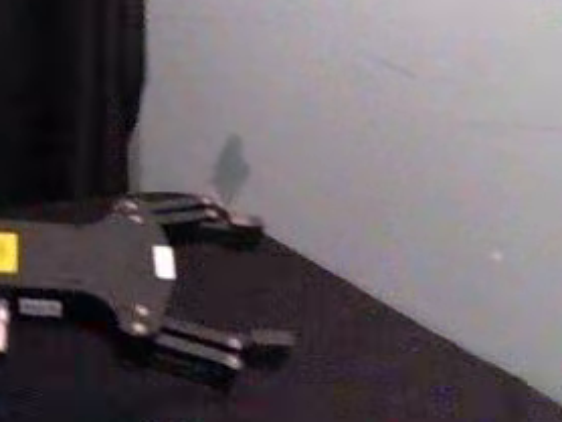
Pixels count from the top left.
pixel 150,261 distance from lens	0.36 m.
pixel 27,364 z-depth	0.51 m.
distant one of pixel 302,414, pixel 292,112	Pixel 292,112.
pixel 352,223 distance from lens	0.70 m.
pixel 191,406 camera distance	0.49 m.
